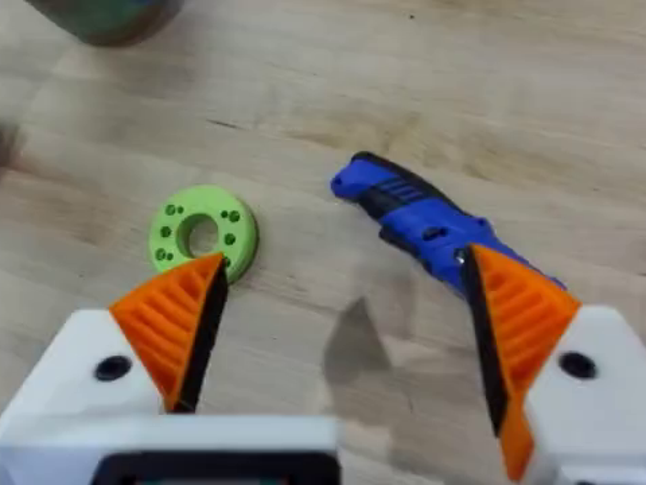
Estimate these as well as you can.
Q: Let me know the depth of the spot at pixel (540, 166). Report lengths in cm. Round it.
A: I'd estimate 39 cm.
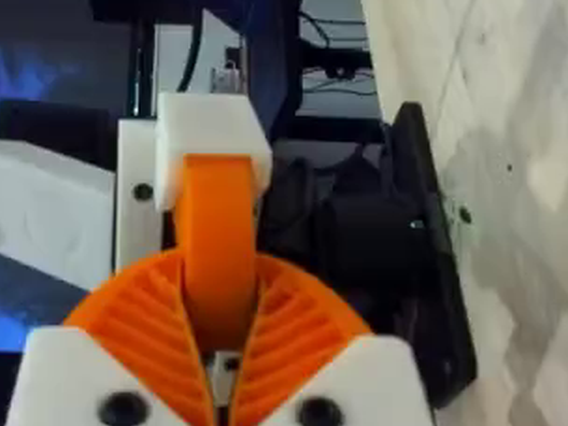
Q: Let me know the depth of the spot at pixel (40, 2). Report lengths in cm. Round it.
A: I'd estimate 282 cm.
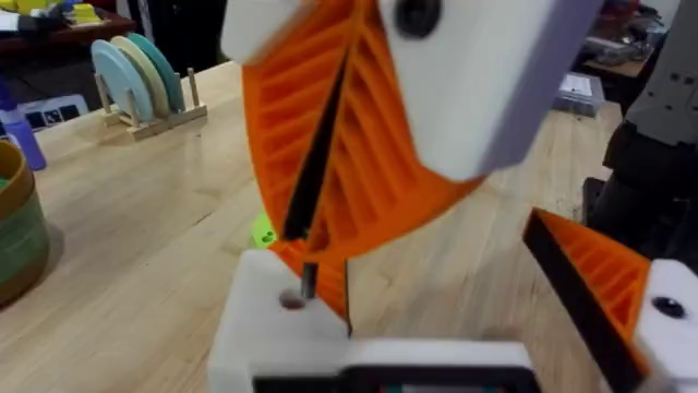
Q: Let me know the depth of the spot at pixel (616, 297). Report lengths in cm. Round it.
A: I'd estimate 14 cm.
